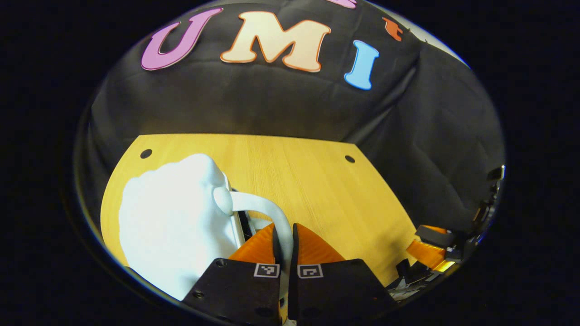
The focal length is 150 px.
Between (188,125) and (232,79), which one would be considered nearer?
(232,79)

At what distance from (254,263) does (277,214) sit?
0.067 metres

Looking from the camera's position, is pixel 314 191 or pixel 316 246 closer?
pixel 316 246

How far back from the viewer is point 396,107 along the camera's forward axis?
0.595 m

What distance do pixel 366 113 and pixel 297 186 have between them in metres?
0.564

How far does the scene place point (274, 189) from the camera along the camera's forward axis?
386 millimetres

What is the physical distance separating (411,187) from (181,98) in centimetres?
134.8

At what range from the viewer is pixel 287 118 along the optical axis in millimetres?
555

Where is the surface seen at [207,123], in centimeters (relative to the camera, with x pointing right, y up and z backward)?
(-31.5, 18.5, -47.2)

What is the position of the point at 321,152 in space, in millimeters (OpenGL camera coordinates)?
(131, 63, -583)

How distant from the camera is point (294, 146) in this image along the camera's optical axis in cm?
57.3

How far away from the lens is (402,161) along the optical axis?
2.431ft

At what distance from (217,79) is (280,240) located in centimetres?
52.2

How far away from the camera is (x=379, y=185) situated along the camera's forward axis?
511mm

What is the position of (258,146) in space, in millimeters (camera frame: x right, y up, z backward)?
(-114, 80, -514)

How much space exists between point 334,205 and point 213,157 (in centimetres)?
40.7

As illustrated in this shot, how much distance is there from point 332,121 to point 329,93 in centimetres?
15.1

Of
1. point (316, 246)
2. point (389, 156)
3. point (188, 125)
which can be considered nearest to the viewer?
point (316, 246)

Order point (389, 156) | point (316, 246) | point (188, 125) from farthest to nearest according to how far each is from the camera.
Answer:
point (389, 156) > point (188, 125) > point (316, 246)

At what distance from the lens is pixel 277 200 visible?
36.1 centimetres

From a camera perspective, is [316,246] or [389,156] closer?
[316,246]

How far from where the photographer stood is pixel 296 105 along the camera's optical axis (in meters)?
0.515

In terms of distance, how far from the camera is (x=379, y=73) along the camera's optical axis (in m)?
0.455
